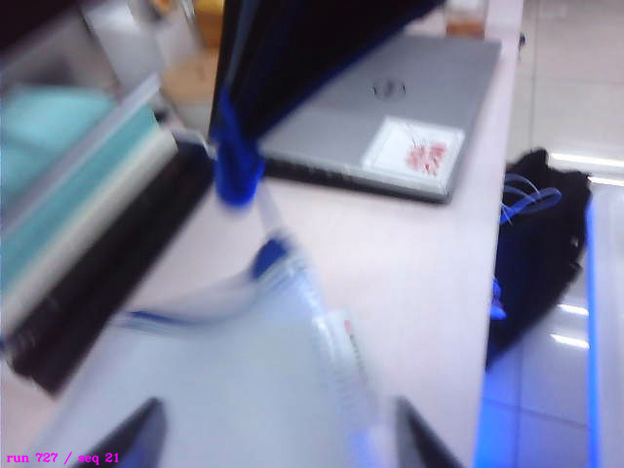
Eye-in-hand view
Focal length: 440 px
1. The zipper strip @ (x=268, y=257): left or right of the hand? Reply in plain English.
Left.
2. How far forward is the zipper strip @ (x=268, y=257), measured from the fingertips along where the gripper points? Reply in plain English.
12.0 inches in the pointing direction.
